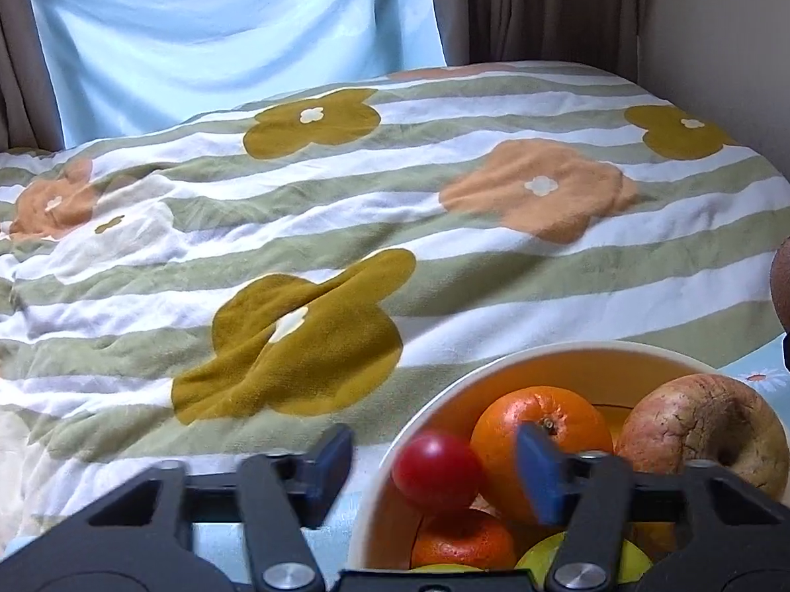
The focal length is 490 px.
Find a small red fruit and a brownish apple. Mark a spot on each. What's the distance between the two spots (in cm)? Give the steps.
Small red fruit: at (438, 471), depth ≈ 17.1 cm
Brownish apple: at (707, 432), depth ≈ 14.7 cm
Gap across the image ≈ 9.3 cm
Depth gap = 17.1 − 14.7 = 2.4 cm
Total distance = √(gap across the image² + depth gap²) = √(9.3² + 2.4²) = 9.6 cm
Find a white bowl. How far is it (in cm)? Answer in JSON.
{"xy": [575, 350], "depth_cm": 21.8}
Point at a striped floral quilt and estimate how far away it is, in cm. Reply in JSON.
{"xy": [376, 208], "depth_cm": 67.6}
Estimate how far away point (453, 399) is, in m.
0.204
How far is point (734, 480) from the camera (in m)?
0.086
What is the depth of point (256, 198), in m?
0.717
